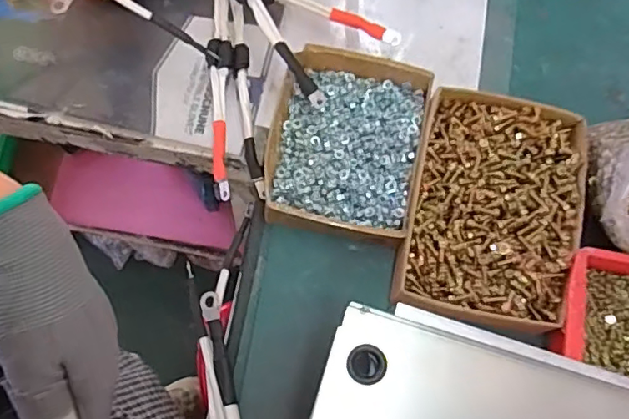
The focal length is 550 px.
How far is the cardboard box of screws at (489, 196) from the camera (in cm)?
51.5
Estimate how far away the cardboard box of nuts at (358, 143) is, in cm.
53.9
